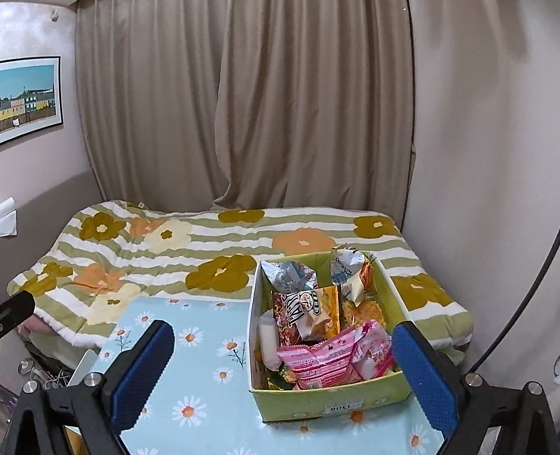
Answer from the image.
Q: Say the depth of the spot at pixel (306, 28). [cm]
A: Looks like 113.7cm.
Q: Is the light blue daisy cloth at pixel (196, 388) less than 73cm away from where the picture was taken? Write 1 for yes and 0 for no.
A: 1
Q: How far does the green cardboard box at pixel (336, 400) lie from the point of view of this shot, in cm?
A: It's 28.7cm away.
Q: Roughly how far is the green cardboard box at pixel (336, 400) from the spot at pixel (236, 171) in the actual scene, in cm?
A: 143.1cm or so.
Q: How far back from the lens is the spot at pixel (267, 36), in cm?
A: Maybe 117.3cm.
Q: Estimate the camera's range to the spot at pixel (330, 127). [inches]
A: I'd say 55.7in.
